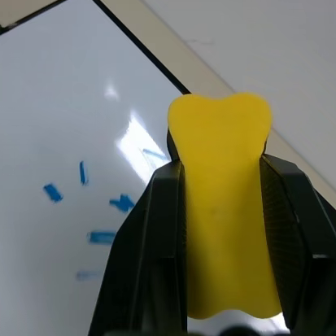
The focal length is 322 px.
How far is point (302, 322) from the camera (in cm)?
6.8
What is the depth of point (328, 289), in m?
0.062
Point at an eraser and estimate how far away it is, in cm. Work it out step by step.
Pixel: (224, 206)
Endpoints: (218, 98), (228, 309)
Span in pixels = sqrt((228 - 218)^2 + (309 - 98)^2) = 211 px
True span: about 6.2 cm
Depth = focal length * true span / span in pixels = 322 * 6.2 / 211 = 9.5 cm
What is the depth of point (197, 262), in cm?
8.6
